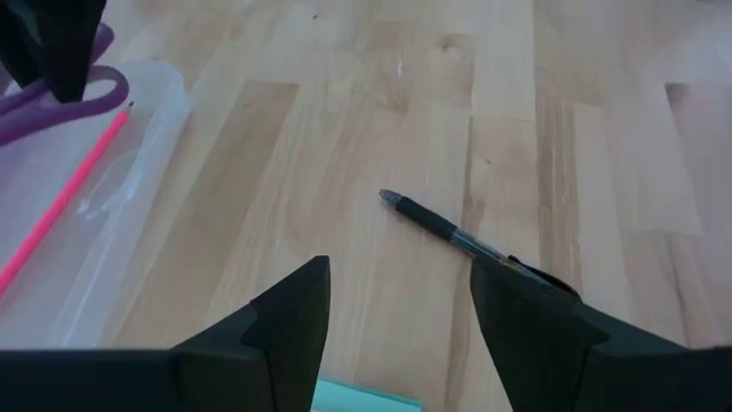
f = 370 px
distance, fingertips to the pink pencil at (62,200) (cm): 26.5
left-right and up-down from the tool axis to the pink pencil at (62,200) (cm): 22.2 left / 2.5 down
